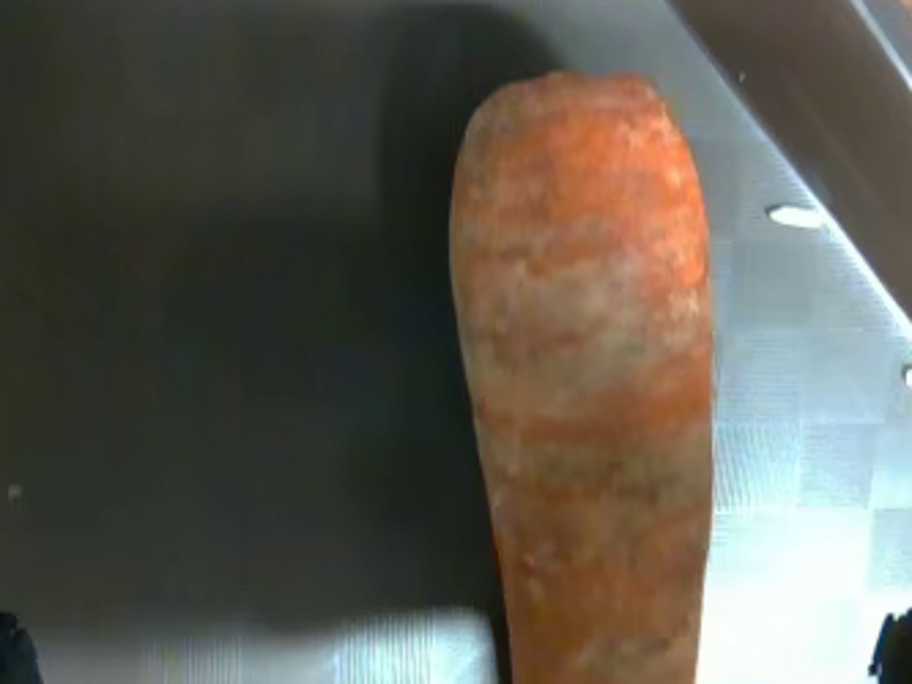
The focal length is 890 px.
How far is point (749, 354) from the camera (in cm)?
11.7
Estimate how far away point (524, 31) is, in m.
0.105
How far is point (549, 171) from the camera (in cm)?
8.4
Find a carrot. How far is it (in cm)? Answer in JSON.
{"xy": [576, 195], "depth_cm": 8.4}
